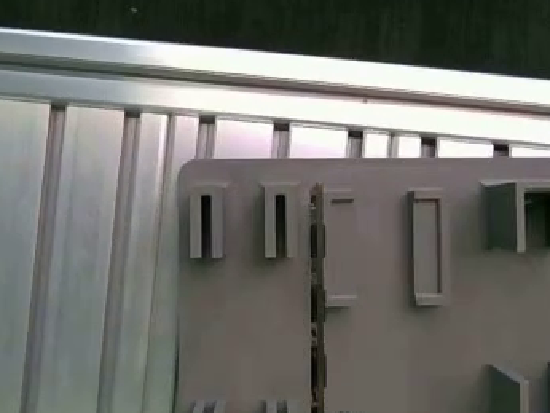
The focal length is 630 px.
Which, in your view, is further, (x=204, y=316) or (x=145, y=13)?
(x=145, y=13)

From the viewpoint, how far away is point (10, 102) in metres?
0.330

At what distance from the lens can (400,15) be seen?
116.3cm

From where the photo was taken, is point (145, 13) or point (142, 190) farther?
point (145, 13)

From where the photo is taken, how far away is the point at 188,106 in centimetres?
33.4

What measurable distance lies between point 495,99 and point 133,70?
19.6cm

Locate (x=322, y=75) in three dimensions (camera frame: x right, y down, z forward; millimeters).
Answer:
(25, -70, 335)

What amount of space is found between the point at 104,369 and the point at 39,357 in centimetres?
3.5

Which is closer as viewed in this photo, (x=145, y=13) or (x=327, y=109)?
(x=327, y=109)

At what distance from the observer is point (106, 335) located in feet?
1.089

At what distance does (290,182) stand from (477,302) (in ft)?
0.380

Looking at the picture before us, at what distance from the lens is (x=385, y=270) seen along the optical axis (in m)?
0.330

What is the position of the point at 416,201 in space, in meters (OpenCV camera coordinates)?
(0.072, -0.003, 0.323)

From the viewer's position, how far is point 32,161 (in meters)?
0.331

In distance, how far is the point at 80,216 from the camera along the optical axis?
1.088ft

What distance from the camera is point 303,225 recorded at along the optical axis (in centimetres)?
32.2

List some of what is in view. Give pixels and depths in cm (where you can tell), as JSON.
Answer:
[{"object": "ram", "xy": [316, 311]}, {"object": "grey moulded tray", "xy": [391, 357], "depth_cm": 33.0}]

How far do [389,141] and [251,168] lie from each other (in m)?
0.076
